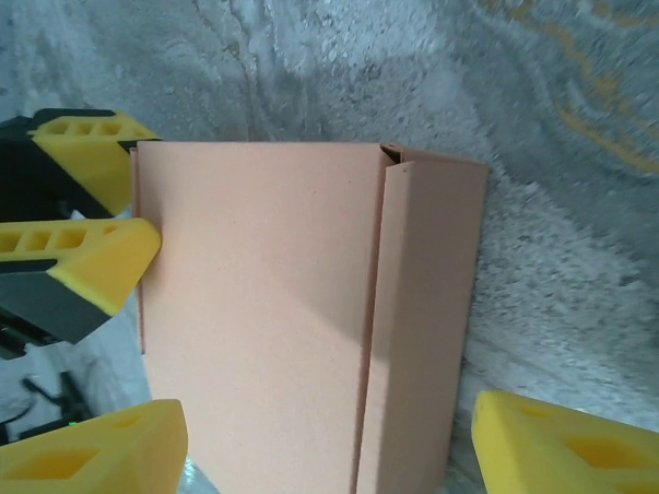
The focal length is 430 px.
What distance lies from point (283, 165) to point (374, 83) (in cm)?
5.1

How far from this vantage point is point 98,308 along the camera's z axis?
17.2 cm

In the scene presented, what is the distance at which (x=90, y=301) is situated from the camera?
16.8 centimetres

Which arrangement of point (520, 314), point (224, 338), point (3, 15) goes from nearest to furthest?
point (520, 314) < point (224, 338) < point (3, 15)

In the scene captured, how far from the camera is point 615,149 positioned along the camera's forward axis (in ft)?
0.316

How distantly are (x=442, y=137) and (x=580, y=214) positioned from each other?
0.144 feet

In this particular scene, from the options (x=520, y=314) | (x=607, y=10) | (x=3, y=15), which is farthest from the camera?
(x=3, y=15)

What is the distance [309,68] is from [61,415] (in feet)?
1.769

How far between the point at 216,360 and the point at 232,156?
74 mm

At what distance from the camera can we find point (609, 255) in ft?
0.326

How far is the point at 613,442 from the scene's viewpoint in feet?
0.230

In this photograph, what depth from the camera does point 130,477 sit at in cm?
6.9

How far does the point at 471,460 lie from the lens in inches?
5.18

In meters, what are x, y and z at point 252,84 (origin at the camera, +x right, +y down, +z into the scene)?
(-0.034, -0.072, 0.190)

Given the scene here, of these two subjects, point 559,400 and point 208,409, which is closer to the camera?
point 559,400

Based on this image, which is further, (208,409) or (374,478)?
(208,409)

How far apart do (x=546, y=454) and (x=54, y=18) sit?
0.507 meters

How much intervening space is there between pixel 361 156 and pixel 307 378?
6.2cm

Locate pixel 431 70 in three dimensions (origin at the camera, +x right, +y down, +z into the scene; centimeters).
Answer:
(3.0, -5.2, 12.7)

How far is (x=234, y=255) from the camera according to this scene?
138 millimetres

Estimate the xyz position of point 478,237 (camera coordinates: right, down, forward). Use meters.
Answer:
(0.042, -0.003, 0.120)

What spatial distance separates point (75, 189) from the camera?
22.0cm

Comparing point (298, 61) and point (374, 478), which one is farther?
point (298, 61)
